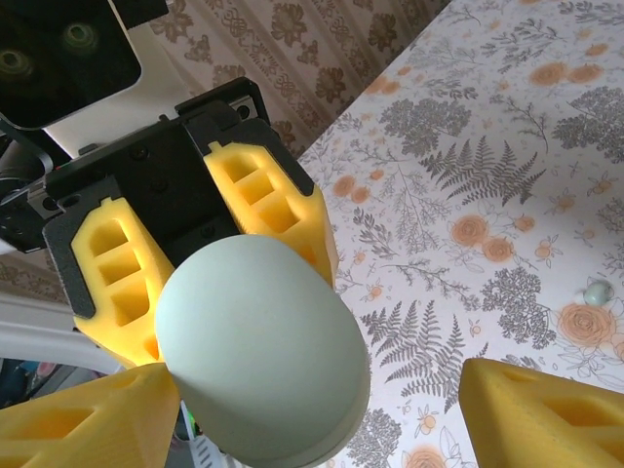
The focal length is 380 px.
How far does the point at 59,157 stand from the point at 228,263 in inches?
6.45

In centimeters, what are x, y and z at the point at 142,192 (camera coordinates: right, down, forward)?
(-6.6, -1.6, 14.5)

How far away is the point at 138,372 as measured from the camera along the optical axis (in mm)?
83

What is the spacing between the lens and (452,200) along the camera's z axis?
47.1cm

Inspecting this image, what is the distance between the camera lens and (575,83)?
17.92 inches

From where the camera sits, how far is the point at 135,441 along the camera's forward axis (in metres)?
0.073

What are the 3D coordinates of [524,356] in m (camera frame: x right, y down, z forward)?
(0.191, 0.112, 0.345)

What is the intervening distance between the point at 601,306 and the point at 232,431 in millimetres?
367

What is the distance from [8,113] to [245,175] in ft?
0.223

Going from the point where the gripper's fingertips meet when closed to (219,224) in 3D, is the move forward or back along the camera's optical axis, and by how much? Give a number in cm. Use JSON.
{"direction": "forward", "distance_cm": 7.2}

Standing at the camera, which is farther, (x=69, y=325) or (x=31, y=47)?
(x=69, y=325)

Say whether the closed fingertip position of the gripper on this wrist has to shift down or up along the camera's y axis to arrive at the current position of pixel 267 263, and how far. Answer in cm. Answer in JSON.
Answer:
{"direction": "up", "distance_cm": 2.8}

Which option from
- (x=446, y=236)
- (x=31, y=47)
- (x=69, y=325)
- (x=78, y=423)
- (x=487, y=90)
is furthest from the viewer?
(x=487, y=90)

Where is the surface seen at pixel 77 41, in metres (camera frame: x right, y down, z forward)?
(-0.064, -0.052, 0.102)

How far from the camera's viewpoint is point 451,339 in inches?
15.27

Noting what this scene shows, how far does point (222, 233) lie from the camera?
16.3 centimetres

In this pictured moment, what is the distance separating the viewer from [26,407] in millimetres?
69

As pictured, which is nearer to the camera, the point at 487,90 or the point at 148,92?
the point at 148,92

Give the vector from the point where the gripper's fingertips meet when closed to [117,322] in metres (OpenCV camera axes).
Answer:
(-0.055, -0.012, 0.009)

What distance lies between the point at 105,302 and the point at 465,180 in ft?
1.486

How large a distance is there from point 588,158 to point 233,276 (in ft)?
1.472

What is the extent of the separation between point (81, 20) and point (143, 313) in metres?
0.081

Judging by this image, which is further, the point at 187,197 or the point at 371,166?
the point at 371,166

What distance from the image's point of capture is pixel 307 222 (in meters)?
0.115

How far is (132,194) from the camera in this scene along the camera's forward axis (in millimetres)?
143

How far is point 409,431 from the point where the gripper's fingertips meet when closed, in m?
0.328

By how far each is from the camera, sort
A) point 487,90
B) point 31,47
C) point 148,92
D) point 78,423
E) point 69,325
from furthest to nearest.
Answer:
1. point 487,90
2. point 69,325
3. point 148,92
4. point 31,47
5. point 78,423
